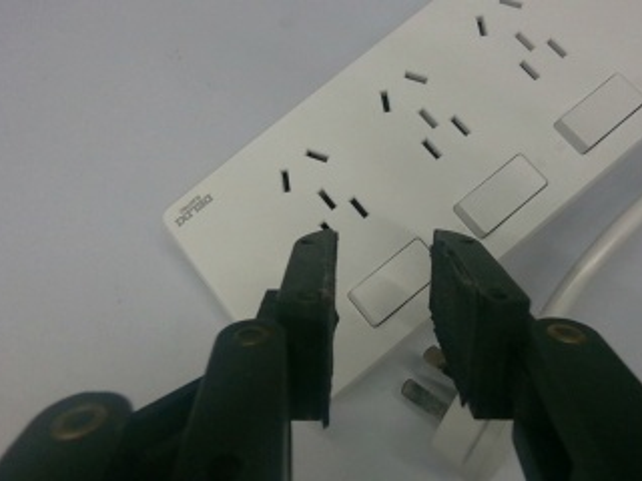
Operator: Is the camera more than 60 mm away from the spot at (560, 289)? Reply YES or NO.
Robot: YES
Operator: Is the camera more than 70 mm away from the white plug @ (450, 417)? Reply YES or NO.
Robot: YES
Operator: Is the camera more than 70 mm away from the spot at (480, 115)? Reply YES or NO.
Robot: YES
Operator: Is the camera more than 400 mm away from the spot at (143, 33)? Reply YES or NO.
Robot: NO
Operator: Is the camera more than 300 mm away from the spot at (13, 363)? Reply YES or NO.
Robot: NO
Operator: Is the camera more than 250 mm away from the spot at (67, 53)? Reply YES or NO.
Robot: NO
